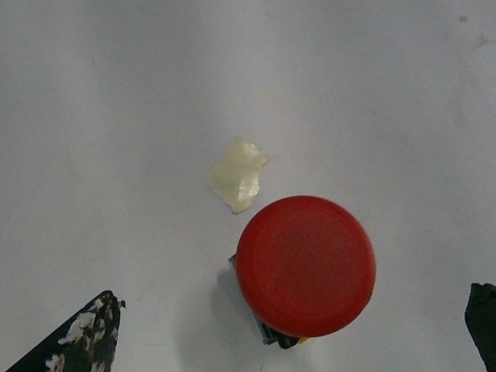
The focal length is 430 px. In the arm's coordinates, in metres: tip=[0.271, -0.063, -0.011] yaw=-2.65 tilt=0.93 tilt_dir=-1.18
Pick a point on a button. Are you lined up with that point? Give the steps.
Button: at (305, 266)
Going straight down, the gripper lands at: (293, 310)
Gap right in the image ≈ 0.003 m
Gap up in the image ≈ 0.011 m
Image right, in the arm's axes = (cos(yaw), sin(yaw)) = (cos(-2.65), sin(-2.65)) = (-0.882, -0.472)
Image up, in the arm's axes = (-sin(yaw), cos(yaw)) = (0.472, -0.882)
Move = gap right × image right + gap up × image up = 0.003 × (-0.882, -0.472) + 0.011 × (0.472, -0.882) = (0.003, -0.011) m
Goal = tip + move = (0.271, -0.063) + (0.003, -0.011) = (0.274, -0.074) m
Length of the move = √(0.003² + (-0.011)²) = 0.011 m
Lined up (within 0.02 m)? 0.011 < 0.02, so yes
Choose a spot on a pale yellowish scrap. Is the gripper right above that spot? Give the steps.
Pale yellowish scrap: at (238, 175)
Going straight down, the gripper lands at: (293, 310)
Gap right in the image ≈ -0.009 m
Gap up in the image ≈ 0.070 m
Image right, in the arm's axes = (cos(yaw), sin(yaw)) = (cos(-2.65), sin(-2.65)) = (-0.882, -0.472)
Image up, in the arm's axes = (-sin(yaw), cos(yaw)) = (0.472, -0.882)
Move = gap right × image right + gap up × image up = -0.009 × (-0.882, -0.472) + 0.070 × (0.472, -0.882) = (0.041, -0.057) m
Goal = tip + move = (0.271, -0.063) + (0.041, -0.057) = (0.312, -0.120) m
Length of the move = √(0.041² + (-0.057)²) = 0.070 m
Lined up (within 0.02 m)? 0.070 ≥ 0.02, so no
